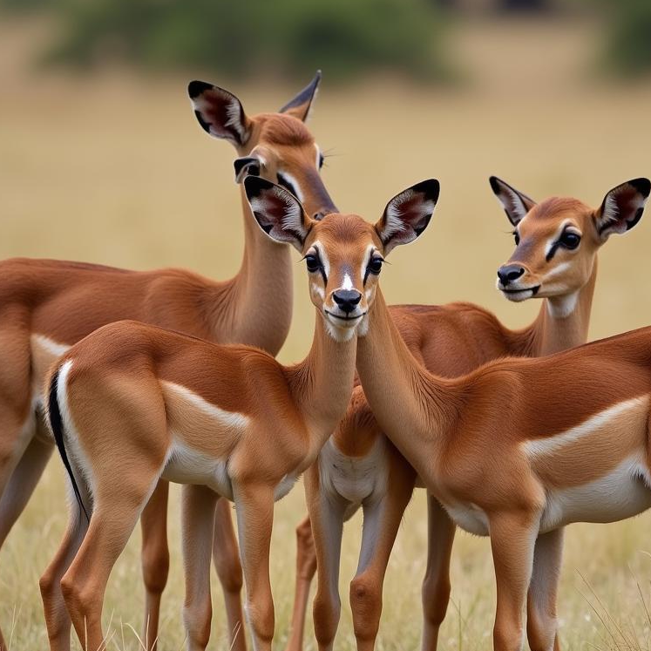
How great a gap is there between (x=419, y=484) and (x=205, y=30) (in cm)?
6573

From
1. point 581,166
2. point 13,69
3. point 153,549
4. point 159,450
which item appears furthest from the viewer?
point 13,69

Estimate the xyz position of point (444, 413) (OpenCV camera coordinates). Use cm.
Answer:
(46, 34, 1091)

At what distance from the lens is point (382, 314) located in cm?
1083

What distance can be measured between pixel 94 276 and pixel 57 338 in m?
0.60

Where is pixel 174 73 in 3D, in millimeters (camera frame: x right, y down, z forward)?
(-3918, -6545, 73041)

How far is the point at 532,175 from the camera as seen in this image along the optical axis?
40.0 metres

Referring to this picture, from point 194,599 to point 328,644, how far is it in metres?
0.64

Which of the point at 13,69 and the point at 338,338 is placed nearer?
the point at 338,338

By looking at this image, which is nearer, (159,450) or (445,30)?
(159,450)

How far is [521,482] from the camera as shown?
10.4 meters

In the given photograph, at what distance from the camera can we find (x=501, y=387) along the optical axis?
10.8 meters

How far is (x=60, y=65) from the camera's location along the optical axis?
76.7m

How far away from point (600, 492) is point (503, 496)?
39cm

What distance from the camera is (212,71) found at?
243 feet

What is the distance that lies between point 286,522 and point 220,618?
8.46ft

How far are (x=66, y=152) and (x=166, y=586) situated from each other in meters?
35.6

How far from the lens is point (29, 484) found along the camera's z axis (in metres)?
13.0

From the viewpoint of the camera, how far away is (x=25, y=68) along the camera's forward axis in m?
76.8

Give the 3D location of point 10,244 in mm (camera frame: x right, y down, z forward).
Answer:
(-3786, -972, 33722)

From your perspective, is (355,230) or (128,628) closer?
(355,230)

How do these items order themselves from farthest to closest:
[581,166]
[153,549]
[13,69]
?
[13,69] > [581,166] > [153,549]

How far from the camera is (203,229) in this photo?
1393 inches
